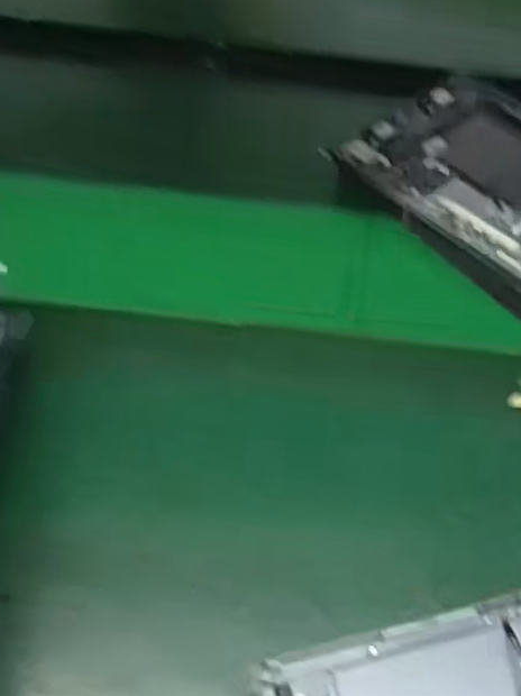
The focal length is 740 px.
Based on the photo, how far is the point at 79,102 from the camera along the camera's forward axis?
43.07 inches

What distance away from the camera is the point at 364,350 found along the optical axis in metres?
0.495

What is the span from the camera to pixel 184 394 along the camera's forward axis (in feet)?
1.579

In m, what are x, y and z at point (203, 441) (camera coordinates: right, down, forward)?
(-0.033, 0.063, 0.477)

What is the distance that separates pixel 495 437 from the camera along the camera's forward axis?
447 mm

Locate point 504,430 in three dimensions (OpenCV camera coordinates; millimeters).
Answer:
(156, 54, 447)

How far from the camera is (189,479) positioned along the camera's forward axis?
46.8 centimetres

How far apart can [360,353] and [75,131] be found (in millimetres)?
739

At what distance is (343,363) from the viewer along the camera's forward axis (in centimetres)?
49.3

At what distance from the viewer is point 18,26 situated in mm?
1018

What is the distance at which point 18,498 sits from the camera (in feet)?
1.407

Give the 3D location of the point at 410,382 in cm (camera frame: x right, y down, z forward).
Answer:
(10.2, 2.5, 48.2)

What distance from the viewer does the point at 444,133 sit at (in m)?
0.610
